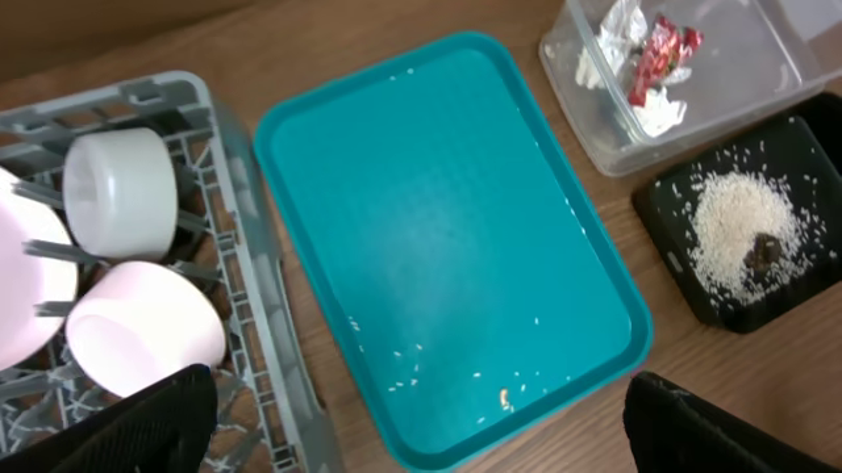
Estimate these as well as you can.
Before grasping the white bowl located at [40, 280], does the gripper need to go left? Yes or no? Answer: yes
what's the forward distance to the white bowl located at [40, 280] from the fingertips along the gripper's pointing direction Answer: Measured along the approach axis, the fingertips are short of the white bowl located at [40, 280] by 251 millimetres.
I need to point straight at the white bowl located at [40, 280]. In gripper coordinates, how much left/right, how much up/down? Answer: The in-plane displacement from the gripper axis to the white bowl located at [40, 280] amounts to 342 millimetres left and 129 millimetres down.
